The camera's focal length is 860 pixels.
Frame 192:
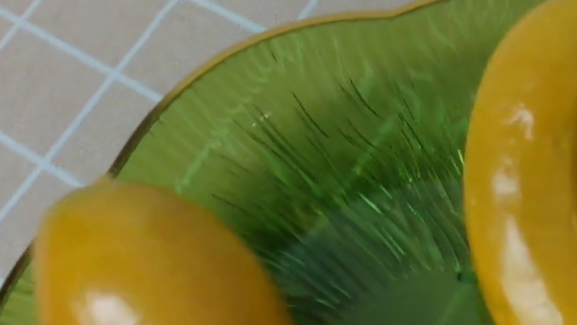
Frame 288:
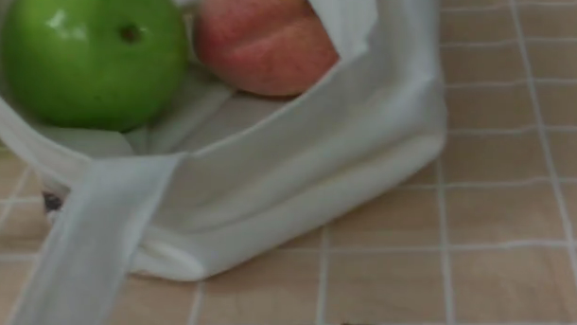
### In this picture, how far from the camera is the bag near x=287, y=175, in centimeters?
Roughly 32.0 cm from the viewpoint.

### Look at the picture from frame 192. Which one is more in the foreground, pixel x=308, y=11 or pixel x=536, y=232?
Pixel x=536, y=232 is closer to the camera.

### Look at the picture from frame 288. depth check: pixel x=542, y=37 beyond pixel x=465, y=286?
yes

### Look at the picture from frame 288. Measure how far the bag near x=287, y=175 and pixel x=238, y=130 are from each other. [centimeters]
~10.1 cm

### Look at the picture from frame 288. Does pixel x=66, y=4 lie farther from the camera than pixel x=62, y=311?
yes

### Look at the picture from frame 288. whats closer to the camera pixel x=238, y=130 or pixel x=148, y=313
Pixel x=148, y=313 is nearer the lens.

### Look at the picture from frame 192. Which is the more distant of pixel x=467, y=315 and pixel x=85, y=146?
My answer is pixel x=85, y=146.

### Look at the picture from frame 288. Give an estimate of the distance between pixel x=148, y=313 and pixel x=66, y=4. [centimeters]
Best guess: 13.3 cm.

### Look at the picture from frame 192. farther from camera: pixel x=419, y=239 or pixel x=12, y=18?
I'd go with pixel x=12, y=18.

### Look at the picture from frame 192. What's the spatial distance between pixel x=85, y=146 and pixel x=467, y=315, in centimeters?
Approximately 15.0 cm.

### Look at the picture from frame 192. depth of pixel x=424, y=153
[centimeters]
26.1 cm from the camera.

